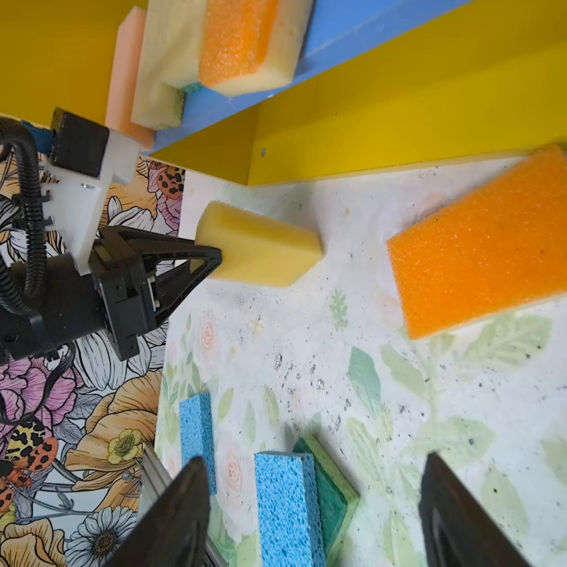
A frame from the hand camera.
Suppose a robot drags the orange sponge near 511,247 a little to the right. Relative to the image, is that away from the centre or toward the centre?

Away from the centre.

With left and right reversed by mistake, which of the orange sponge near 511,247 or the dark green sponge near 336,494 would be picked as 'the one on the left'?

The orange sponge.

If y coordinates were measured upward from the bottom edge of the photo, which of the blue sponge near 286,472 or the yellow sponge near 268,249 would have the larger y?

The yellow sponge.

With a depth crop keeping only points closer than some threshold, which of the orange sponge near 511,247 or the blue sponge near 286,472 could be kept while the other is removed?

The orange sponge.

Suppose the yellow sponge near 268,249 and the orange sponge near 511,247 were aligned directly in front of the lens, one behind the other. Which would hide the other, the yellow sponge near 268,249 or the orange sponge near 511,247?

The orange sponge.

